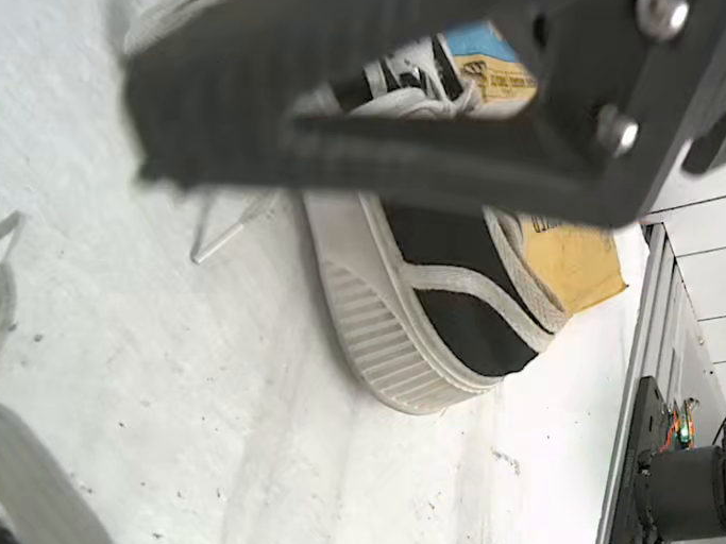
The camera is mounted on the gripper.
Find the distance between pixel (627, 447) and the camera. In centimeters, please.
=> I'd say 48.3 cm.
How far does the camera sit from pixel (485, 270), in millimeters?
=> I'd estimate 242 mm.
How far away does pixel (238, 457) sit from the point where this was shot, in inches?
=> I'd estimate 9.4 in.
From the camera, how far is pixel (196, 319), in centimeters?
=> Maybe 23.9 cm.
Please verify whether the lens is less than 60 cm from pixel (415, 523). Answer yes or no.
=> Yes
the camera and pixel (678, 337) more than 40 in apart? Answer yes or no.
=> No
